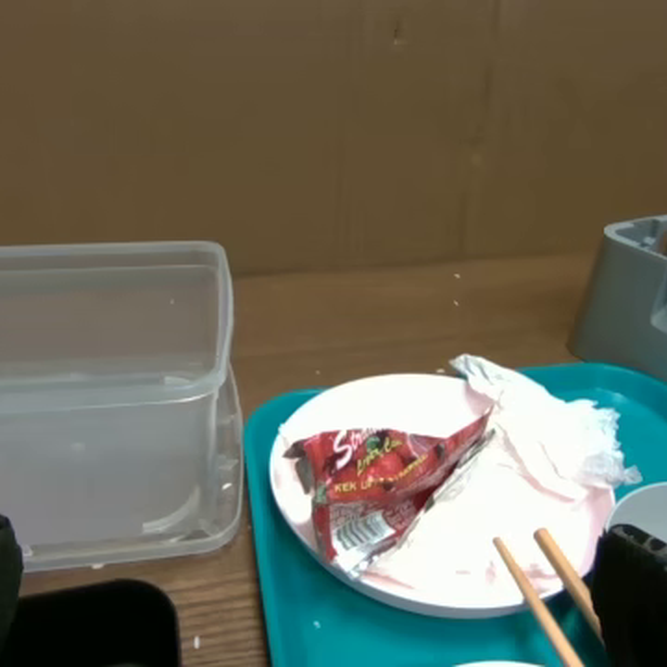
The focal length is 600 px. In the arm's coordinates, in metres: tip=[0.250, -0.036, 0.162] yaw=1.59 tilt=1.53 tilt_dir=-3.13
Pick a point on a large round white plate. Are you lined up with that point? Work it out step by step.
Large round white plate: pixel (415, 404)
Where the gripper would land, going straight down: below the image
Error right in the image ~ 0.075 m
Error up in the image ~ 0.261 m
Image right, in the arm's axes = (cos(yaw), sin(yaw)) = (cos(1.59), sin(1.59)) = (-0.019, 1.000)
Image up, in the arm's axes = (-sin(yaw), cos(yaw)) = (-1.000, -0.019)
Move = error right * image right + error up * image up = 0.075 * (-0.019, 1.000) + 0.261 * (-1.000, -0.019) = (-0.262, 0.070) m
Target = tip + move = (0.250, -0.036) + (-0.262, 0.070) = (-0.012, 0.034) m
Length of the move = sqrt((-0.262)**2 + 0.070**2) = 0.271 m
Lined up (within 0.02 m)? 0.271 >= 0.02, so no
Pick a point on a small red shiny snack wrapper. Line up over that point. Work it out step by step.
Small red shiny snack wrapper: pixel (371, 471)
Where the gripper would land, going straight down: below the image
Error right in the image ~ 0.032 m
Error up in the image ~ 0.146 m
Image right, in the arm's axes = (cos(yaw), sin(yaw)) = (cos(1.59), sin(1.59)) = (-0.019, 1.000)
Image up, in the arm's axes = (-sin(yaw), cos(yaw)) = (-1.000, -0.019)
Move = error right * image right + error up * image up = 0.032 * (-0.019, 1.000) + 0.146 * (-1.000, -0.019) = (-0.147, 0.029) m
Target = tip + move = (0.250, -0.036) + (-0.147, 0.029) = (0.103, -0.007) m
Length of the move = sqrt((-0.147)**2 + 0.029**2) = 0.150 m
Lined up before the move (within 0.02 m)? 0.150 >= 0.02, so no
